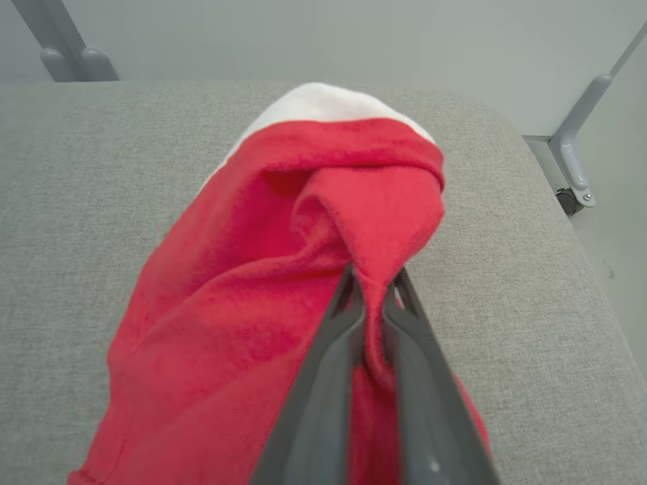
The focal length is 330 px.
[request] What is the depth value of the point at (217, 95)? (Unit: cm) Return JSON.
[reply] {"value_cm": 32.0}
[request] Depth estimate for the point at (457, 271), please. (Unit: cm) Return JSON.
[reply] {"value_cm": 22.5}
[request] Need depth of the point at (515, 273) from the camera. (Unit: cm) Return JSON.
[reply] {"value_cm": 22.9}
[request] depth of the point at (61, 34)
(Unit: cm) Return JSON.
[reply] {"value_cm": 56.4}
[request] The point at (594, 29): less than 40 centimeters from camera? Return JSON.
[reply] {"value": false}
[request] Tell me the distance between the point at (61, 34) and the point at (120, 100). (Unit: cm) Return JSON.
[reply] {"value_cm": 41.2}
